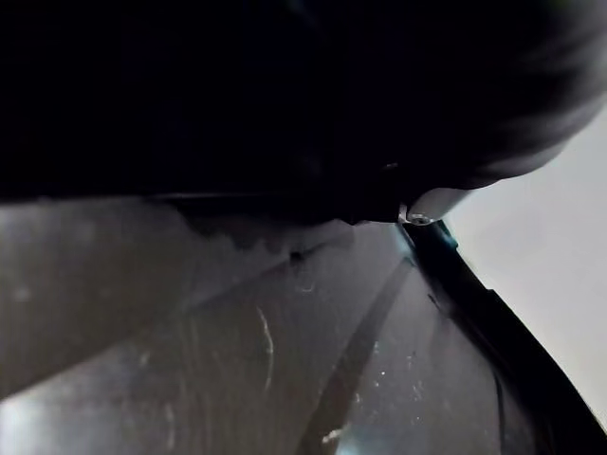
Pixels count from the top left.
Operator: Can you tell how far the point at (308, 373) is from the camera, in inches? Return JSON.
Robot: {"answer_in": 3.1}
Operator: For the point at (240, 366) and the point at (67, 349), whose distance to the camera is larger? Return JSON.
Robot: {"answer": "point at (240, 366)"}
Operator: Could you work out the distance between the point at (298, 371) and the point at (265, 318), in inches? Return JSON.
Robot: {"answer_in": 0.7}
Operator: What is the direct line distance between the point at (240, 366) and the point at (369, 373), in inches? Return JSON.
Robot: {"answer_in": 1.8}
